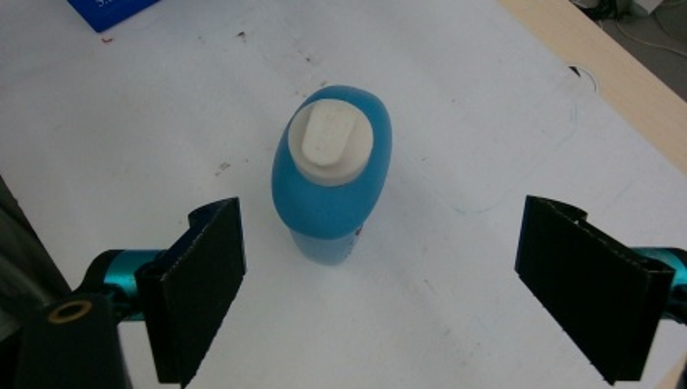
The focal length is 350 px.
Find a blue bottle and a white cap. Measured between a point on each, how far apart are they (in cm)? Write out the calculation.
Blue bottle: pixel (332, 158), depth ≈ 12.5 cm
White cap: pixel (329, 130), depth ≈ 12.7 cm
Gap across the image ≈ 1.0 cm
Depth gap = 12.7 − 12.5 = 0.2 cm
Straight-line distance = √(gap across the image² + depth gap²) = √(1.0² + 0.2²) = 1.0 cm
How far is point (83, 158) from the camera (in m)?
0.326
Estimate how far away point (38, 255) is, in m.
0.343
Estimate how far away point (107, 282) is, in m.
0.070
